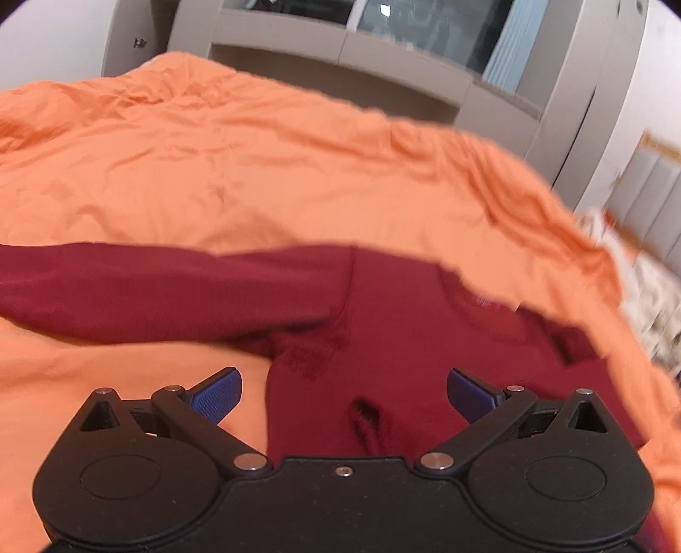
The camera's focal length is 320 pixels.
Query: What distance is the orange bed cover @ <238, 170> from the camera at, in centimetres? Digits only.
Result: 46.5
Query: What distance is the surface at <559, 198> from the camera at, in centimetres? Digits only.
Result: 159.2
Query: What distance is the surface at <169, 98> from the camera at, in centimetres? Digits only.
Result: 69.1
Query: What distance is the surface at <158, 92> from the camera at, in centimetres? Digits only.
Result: 65.9
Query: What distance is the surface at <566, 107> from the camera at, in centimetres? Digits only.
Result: 124.6
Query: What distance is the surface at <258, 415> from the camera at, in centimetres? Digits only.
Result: 18.3
